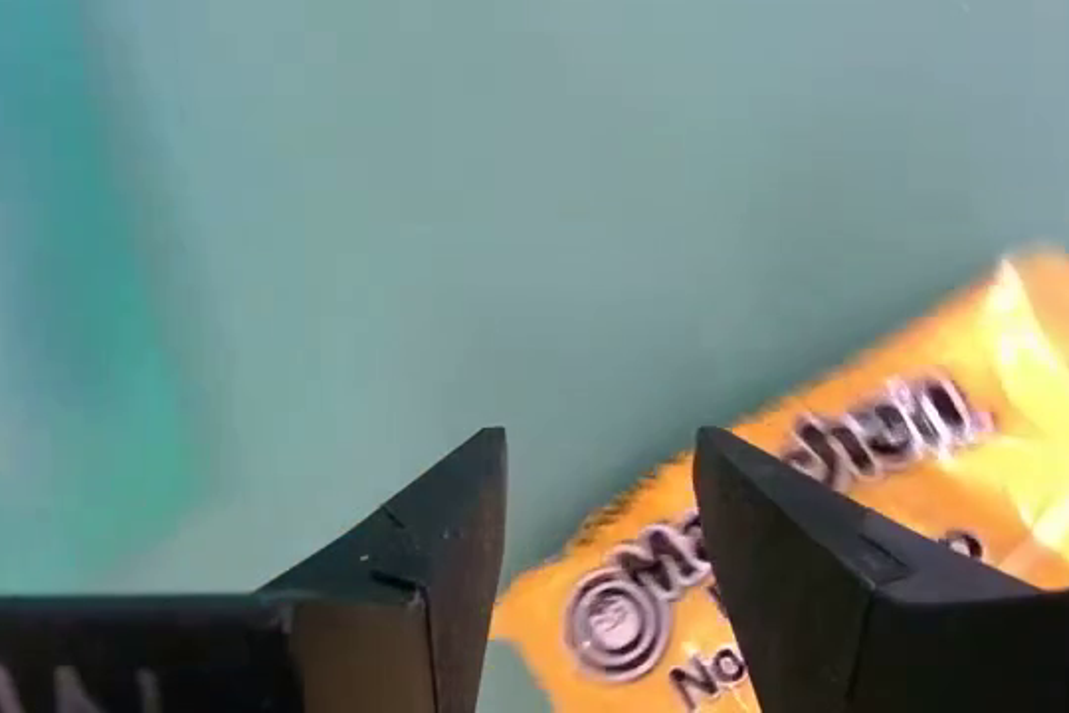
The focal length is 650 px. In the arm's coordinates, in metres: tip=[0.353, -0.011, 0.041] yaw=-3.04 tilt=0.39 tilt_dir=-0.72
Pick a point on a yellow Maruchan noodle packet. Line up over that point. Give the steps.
Yellow Maruchan noodle packet: pixel (990, 428)
Going straight down, the gripper lands at: (652, 427)
Gap right in the image ~ 0.061 m
Gap up in the image ~ 0.007 m
Image right, in the arm's axes = (cos(yaw), sin(yaw)) = (cos(-3.04), sin(-3.04)) = (-0.995, -0.101)
Image up, in the arm's axes = (-sin(yaw), cos(yaw)) = (0.101, -0.995)
Move = gap right * image right + gap up * image up = 0.061 * (-0.995, -0.101) + 0.007 * (0.101, -0.995) = (-0.060, -0.013) m
New position = tip + move = (0.353, -0.011) + (-0.060, -0.013) = (0.293, -0.024) m
Length of the move = sqrt((-0.060)**2 + (-0.013)**2) = 0.061 m
Lined up already (within 0.02 m)? 0.061 >= 0.02, so no
